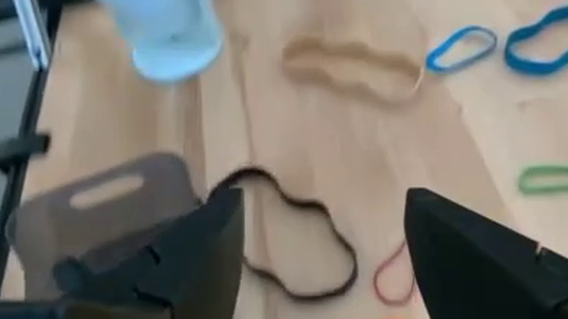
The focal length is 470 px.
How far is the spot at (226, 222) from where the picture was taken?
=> Looks like 0.09 m.
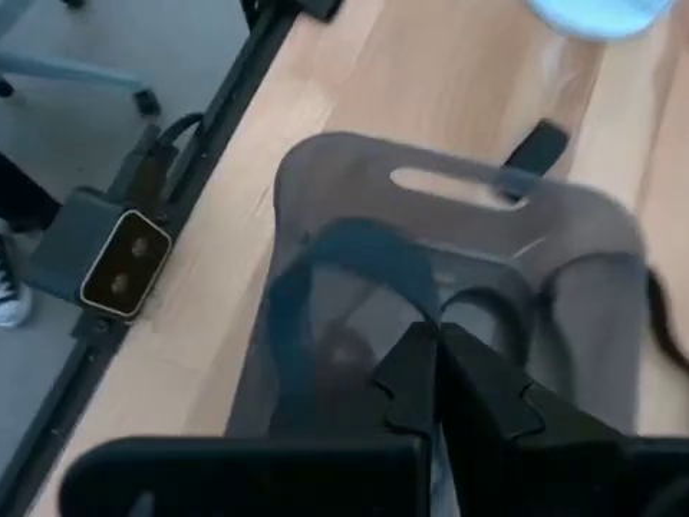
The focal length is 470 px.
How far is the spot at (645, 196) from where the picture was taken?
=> Looks like 0.25 m.
